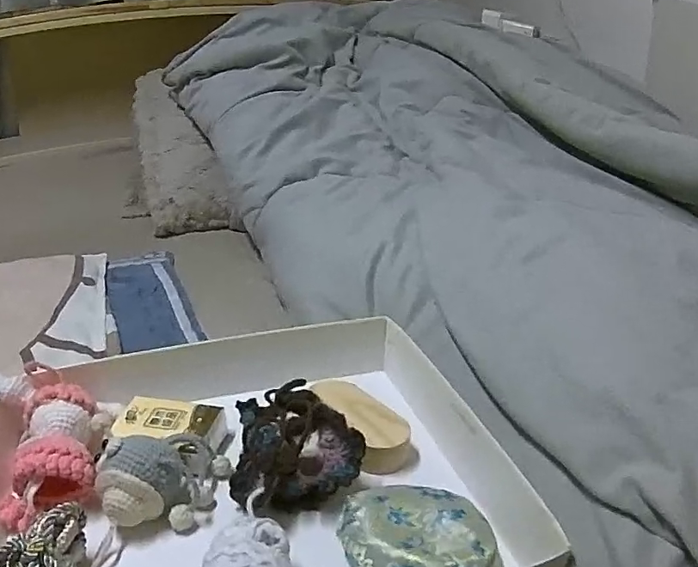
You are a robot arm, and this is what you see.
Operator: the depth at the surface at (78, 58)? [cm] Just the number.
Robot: 132.7
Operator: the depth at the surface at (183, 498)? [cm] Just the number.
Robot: 36.1
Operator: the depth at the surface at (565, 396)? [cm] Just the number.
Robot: 35.2
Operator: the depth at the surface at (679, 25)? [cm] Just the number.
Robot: 79.9
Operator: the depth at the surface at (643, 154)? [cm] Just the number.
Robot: 64.3
